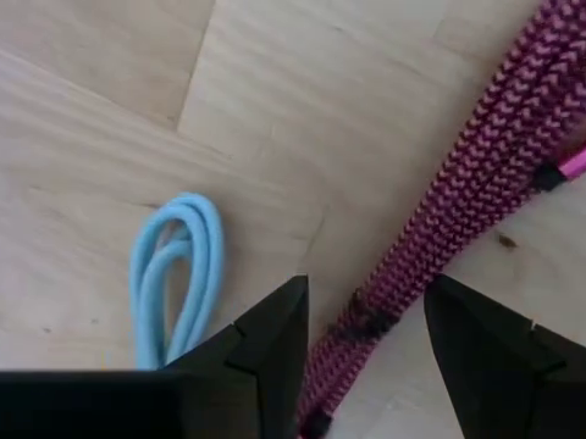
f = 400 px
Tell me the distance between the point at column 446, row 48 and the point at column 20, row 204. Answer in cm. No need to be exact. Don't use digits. thirteen centimetres
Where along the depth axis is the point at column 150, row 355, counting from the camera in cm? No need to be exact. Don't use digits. twelve centimetres
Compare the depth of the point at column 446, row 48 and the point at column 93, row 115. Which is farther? the point at column 93, row 115
